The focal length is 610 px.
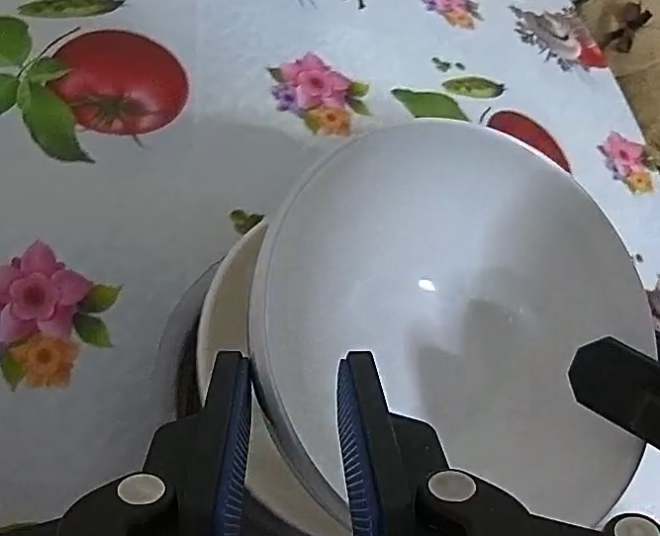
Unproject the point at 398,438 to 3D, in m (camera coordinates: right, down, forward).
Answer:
(0.011, 0.027, 0.093)

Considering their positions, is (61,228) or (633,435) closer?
(633,435)

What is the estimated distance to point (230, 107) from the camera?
27.9 centimetres

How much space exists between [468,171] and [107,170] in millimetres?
151

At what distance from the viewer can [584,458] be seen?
14.8 centimetres

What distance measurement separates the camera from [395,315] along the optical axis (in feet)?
0.557

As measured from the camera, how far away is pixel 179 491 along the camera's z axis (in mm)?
81

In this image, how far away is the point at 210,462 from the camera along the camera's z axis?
0.086 meters

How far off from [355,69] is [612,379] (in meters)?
0.240

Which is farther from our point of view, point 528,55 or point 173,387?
point 528,55

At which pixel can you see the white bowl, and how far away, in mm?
(450, 314), 176 mm

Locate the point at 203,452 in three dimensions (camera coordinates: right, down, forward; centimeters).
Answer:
(-1.9, 2.8, 8.8)

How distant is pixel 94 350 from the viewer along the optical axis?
0.206 metres

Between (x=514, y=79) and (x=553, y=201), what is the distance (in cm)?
25.5

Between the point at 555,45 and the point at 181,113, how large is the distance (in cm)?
32.6

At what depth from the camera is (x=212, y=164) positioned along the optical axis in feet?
0.856

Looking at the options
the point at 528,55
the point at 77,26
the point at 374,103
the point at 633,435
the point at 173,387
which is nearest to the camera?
the point at 633,435

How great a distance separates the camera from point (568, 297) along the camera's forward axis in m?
0.170
